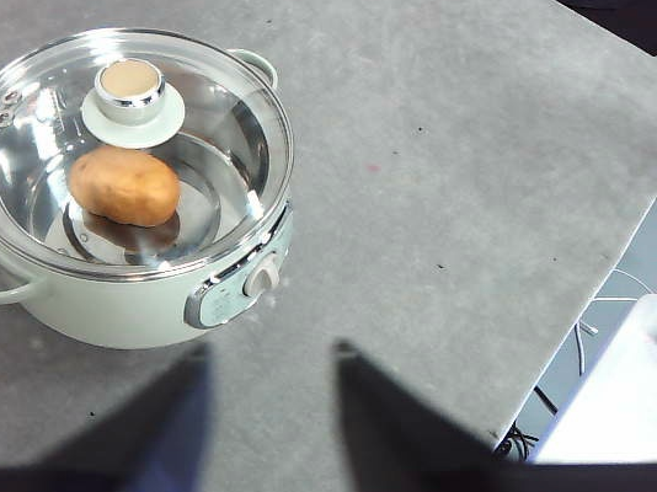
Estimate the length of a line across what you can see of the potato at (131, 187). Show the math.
Physical size ≈ 8.9 cm
Opposite edges: (71, 167), (177, 203)
Apparent size = √((177 - 71)² + (203 - 167)²) = 112 px
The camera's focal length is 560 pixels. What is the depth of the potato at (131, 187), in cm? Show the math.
Depth = focal length · physical size / apparent size = 560 · 8.9 / 112 = 44.5 cm
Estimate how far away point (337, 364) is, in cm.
48.8
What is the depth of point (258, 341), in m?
0.491
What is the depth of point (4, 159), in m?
0.416
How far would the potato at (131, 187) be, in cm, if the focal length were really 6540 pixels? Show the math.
Depth = focal length · physical size / apparent size = 6540 · 8.9 / 112 = 519.7 cm
